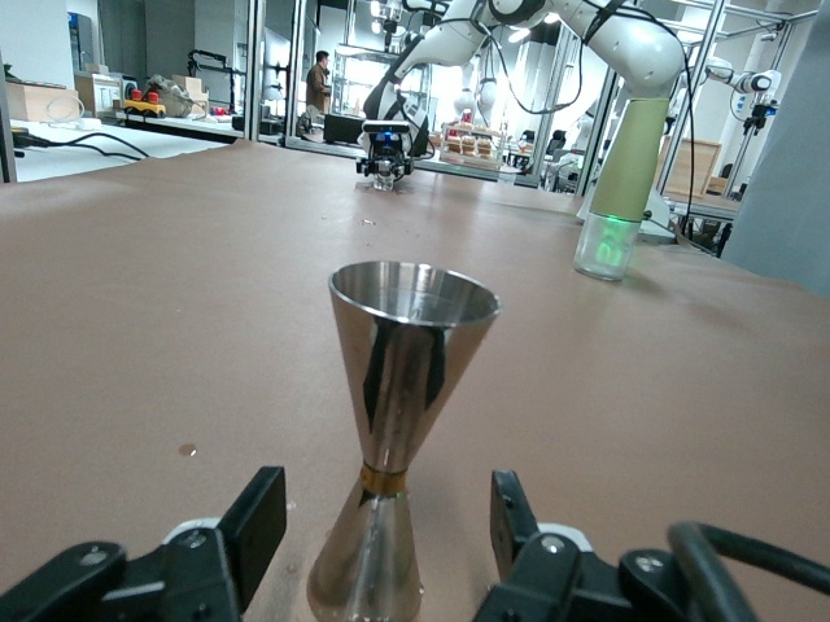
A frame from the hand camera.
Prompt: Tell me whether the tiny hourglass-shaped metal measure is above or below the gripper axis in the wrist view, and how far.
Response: up by 6.4 cm

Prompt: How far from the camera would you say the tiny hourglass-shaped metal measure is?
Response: about 11.9 cm

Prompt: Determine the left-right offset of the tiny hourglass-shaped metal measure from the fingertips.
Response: right by 0.9 cm

